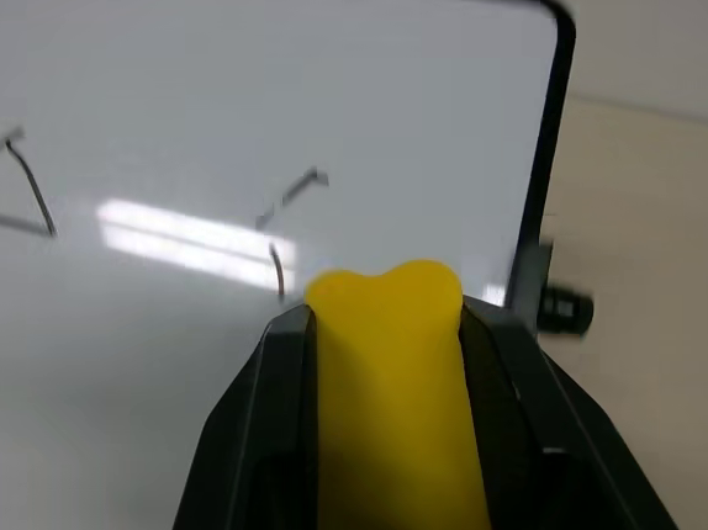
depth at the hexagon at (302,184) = 136 mm
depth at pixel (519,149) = 132 mm
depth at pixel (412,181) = 134 mm
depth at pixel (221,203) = 137 mm
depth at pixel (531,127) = 133 mm
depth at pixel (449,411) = 86 mm
